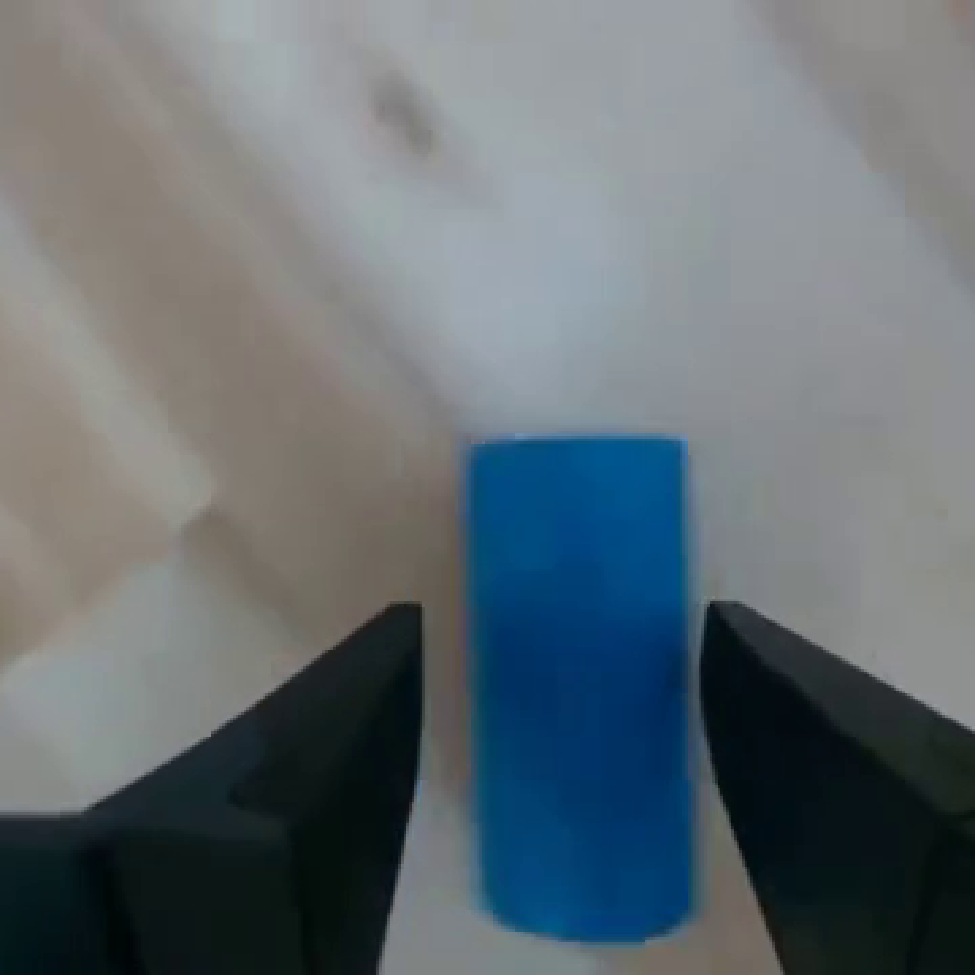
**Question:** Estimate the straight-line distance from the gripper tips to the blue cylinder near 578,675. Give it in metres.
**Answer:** Around 0.005m, I'd say.

